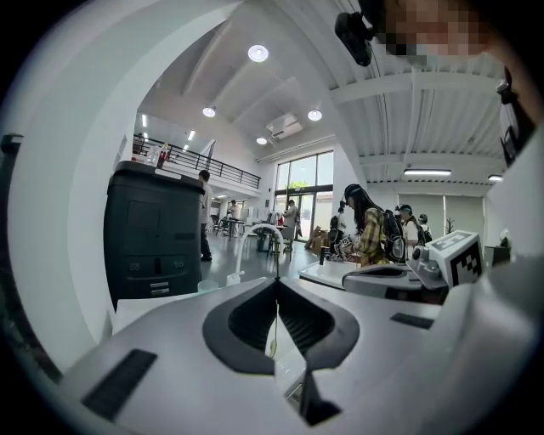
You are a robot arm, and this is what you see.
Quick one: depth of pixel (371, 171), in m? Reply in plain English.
The camera is 3.02 metres from pixel (371, 171).
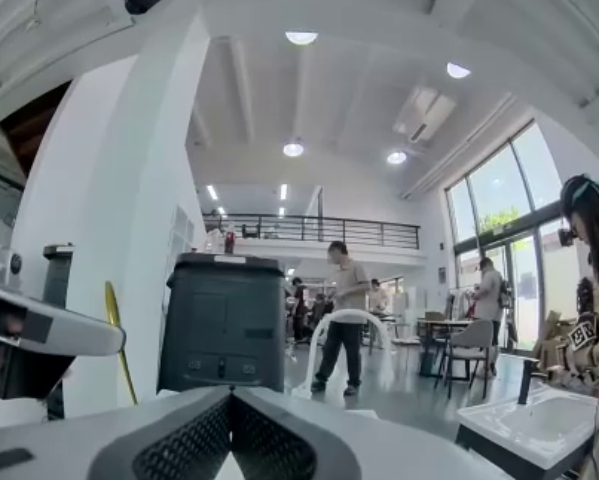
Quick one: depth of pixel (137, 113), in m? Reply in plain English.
The camera is 0.59 metres from pixel (137, 113).
